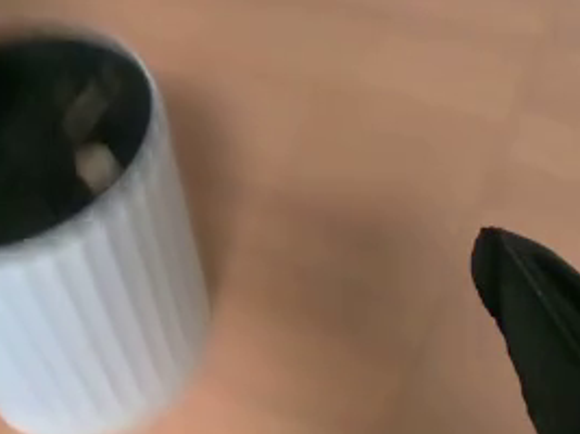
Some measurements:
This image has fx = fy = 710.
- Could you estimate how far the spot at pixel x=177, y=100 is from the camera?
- I'd estimate 61.0 cm.
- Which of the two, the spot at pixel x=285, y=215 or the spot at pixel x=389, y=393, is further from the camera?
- I think the spot at pixel x=285, y=215.
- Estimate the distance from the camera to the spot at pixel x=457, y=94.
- That's 61.1 cm.
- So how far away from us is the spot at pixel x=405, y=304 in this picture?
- I'd say 49.0 cm.
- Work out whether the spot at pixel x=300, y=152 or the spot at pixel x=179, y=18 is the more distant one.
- It's the spot at pixel x=179, y=18.
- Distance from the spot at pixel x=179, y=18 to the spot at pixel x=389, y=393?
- Best guess: 41.6 cm.
